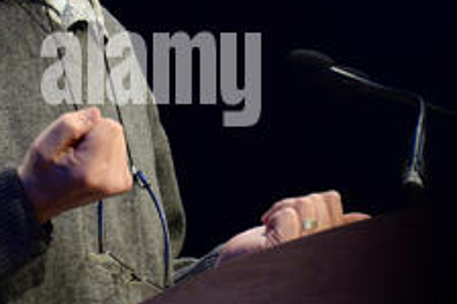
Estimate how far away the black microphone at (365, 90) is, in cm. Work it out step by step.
Edges: (297, 48), (421, 190)
Actual span across the line of sight ≈ 15.5 cm
Span in the image = √((421 - 297)² + (190 - 48)²) = 189 px
Focal length ≈ 5370 px
Depth = focal length × actual span / span in the image = 5370 × 15.5 / 189 = 440.4 cm
